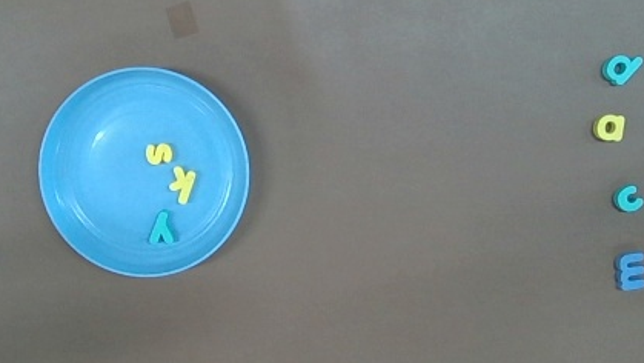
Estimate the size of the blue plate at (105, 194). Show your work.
Actual size: about 19.7 cm
Edges: (39, 172), (248, 172)
Size in pixels = 248 - 39 = 209 px
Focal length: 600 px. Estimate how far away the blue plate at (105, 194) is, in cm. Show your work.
Distance = focal length * actual size / size in pixels = 600 * 19.7 / 209 = 56.6 cm
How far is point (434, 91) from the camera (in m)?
0.57
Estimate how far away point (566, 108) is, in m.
0.57
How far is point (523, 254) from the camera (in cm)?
58.5
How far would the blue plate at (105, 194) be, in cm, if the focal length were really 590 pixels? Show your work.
Distance = focal length * actual size / size in pixels = 590 * 19.7 / 209 = 55.6 cm
